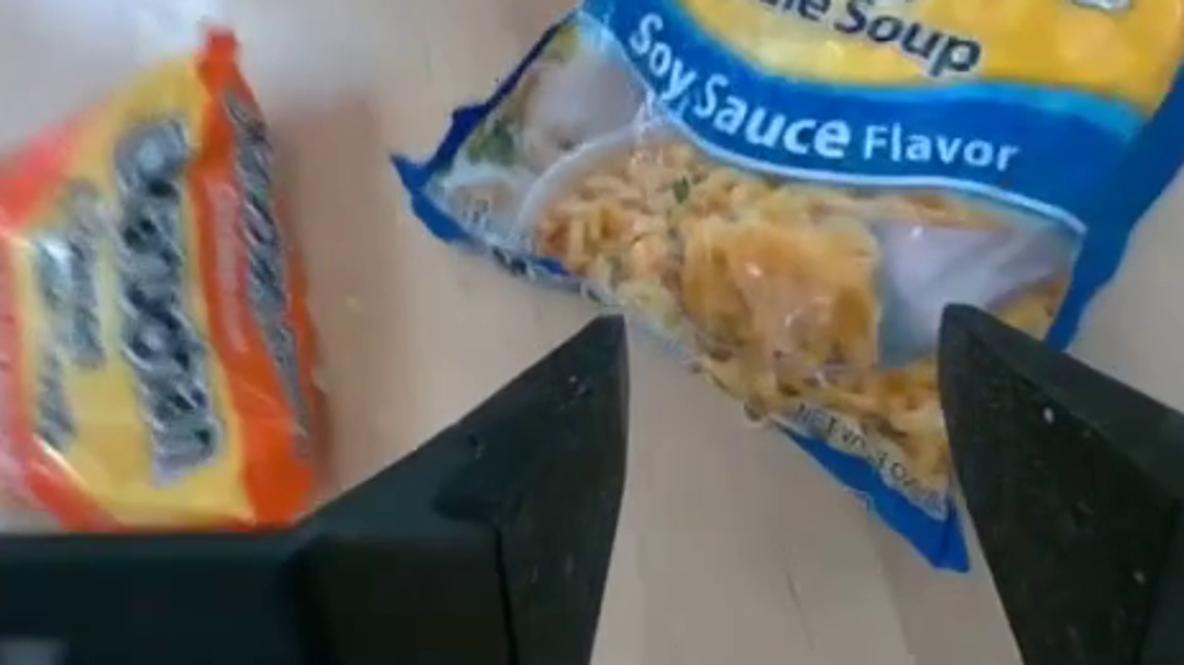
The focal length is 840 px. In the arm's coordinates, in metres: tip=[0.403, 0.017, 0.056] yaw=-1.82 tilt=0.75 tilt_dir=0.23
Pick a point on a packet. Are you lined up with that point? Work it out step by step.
Packet: pixel (847, 121)
Where the gripper would land if it went straight down: (845, 380)
Gap right in the picture ≈ 0.002 m
Gap up in the picture ≈ 0.044 m
Picture right, in the arm's axes = (cos(yaw), sin(yaw)) = (cos(-1.82), sin(-1.82)) = (-0.247, -0.969)
Picture up, in the arm's axes = (-sin(yaw), cos(yaw)) = (0.969, -0.247)
Move = gap right × picture right + gap up × picture up = 0.002 × (-0.247, -0.969) + 0.044 × (0.969, -0.247) = (0.042, -0.013) m
Goal = tip + move = (0.403, 0.017) + (0.042, -0.013) = (0.445, 0.004) m
Distance to move = √(0.042² + (-0.013)²) = 0.044 m
Lined up (within 0.02 m)? 0.044 ≥ 0.02, so no
